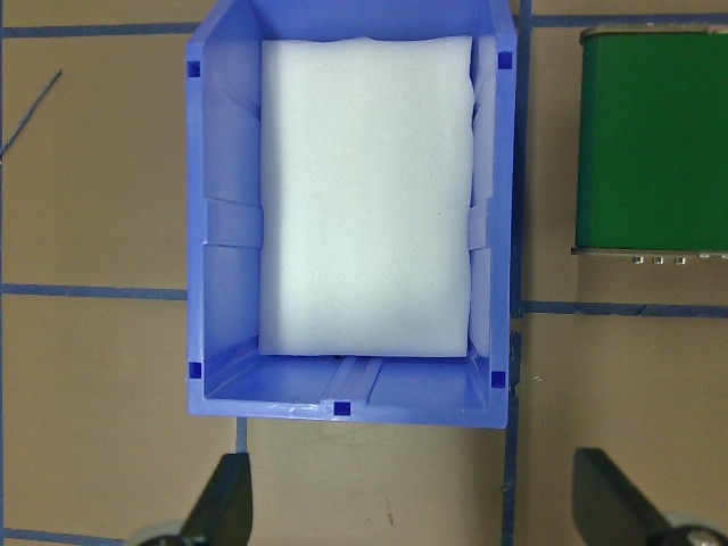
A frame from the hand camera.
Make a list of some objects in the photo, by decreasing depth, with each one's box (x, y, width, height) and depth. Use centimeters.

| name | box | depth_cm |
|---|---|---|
| white foam sheet | [259, 38, 214, 318] | 42.2 |
| blue plastic bin | [187, 0, 329, 428] | 36.8 |
| green box | [576, 26, 152, 228] | 36.1 |

